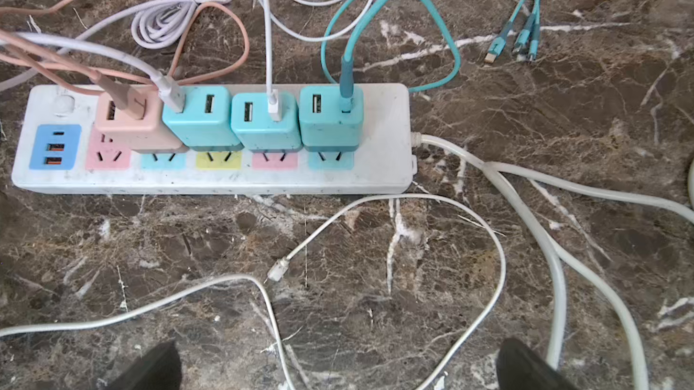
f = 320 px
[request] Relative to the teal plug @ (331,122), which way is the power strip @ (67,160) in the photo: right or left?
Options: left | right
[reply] left
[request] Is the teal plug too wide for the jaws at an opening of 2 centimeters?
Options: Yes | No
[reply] Yes
